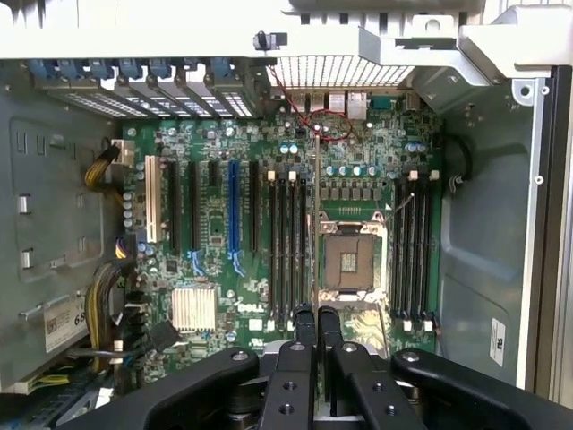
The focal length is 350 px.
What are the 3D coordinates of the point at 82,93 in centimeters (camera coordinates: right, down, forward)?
(-15.1, -9.3, 25.9)

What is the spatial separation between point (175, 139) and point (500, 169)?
0.950 ft

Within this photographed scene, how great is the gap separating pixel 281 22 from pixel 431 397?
0.368 metres

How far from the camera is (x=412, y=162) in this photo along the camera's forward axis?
1.147ft

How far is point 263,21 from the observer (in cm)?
36.1

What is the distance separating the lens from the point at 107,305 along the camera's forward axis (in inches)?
11.50

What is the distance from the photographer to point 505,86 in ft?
0.681

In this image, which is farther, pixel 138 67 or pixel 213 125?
pixel 213 125

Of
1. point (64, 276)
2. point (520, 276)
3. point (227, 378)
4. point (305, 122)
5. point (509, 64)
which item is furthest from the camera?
point (305, 122)

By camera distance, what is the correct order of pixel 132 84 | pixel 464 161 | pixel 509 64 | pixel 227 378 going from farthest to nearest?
pixel 464 161, pixel 132 84, pixel 509 64, pixel 227 378

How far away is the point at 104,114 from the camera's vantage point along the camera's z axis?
332 millimetres

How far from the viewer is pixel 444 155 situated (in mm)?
348

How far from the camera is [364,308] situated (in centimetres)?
35.3

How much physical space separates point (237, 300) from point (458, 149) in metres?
0.260

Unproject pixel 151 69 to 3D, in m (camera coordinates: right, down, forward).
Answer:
(-0.089, -0.099, 0.233)

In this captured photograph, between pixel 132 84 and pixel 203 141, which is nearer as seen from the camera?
pixel 132 84

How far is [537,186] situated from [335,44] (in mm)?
142

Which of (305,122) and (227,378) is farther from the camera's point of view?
(305,122)

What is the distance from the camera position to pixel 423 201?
34.9cm

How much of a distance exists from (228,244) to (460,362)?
240mm

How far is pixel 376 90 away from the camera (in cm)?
32.1

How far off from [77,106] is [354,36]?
0.239m

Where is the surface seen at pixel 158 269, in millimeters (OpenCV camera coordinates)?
(-134, 53, 369)
